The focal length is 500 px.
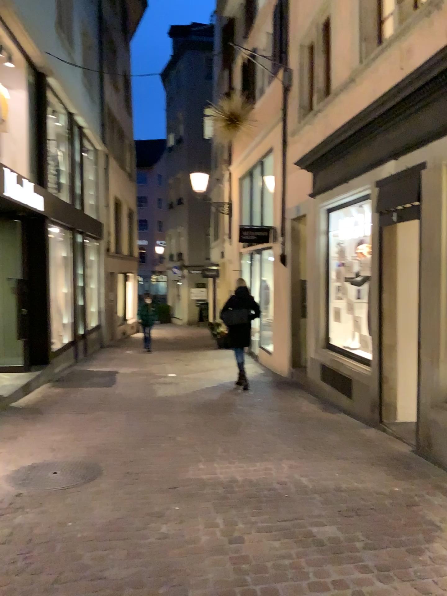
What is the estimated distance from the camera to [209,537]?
2.86 m

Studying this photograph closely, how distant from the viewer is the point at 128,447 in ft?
15.0

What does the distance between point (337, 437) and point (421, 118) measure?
2.96m

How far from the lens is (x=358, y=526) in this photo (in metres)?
2.95

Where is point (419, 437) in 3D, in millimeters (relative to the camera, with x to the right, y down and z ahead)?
(1659, 1234, 4180)

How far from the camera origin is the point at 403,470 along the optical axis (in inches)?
152

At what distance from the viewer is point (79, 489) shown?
3.59 m

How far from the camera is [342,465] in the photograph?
3982mm

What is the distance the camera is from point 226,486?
362cm

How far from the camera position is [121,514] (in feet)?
10.4

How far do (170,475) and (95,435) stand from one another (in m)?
1.32

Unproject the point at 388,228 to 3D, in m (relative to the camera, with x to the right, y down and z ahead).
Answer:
(1.57, -0.60, 4.69)

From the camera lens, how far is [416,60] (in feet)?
13.3

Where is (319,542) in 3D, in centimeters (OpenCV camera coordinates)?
(54, 141, 277)

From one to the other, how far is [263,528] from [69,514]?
1.24 metres
